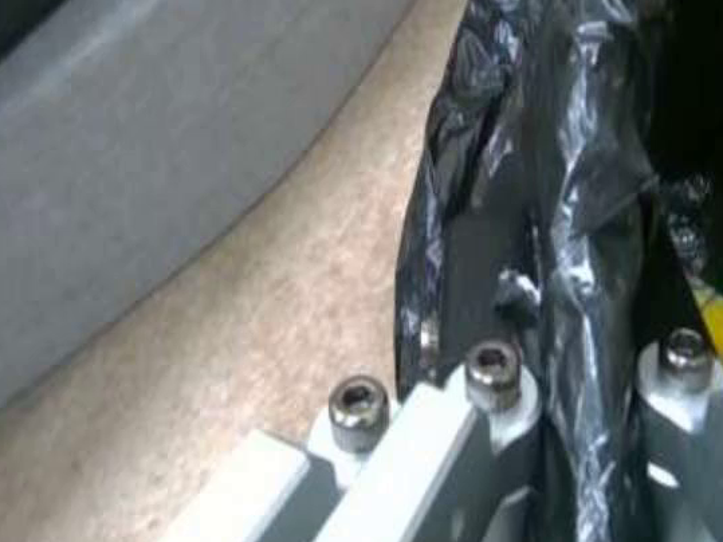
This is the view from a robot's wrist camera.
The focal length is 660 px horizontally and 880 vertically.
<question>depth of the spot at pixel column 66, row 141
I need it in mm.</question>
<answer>around 423 millimeters</answer>
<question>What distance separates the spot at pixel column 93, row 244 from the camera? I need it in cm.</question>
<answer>around 47.9 centimeters</answer>
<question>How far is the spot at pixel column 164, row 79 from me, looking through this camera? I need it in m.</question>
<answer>around 0.437 meters</answer>
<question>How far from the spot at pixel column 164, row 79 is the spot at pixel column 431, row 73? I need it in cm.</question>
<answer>around 22.5 centimeters</answer>
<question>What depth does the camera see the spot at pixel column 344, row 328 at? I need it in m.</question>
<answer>around 0.477 meters</answer>
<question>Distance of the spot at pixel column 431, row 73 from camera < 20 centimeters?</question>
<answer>no</answer>
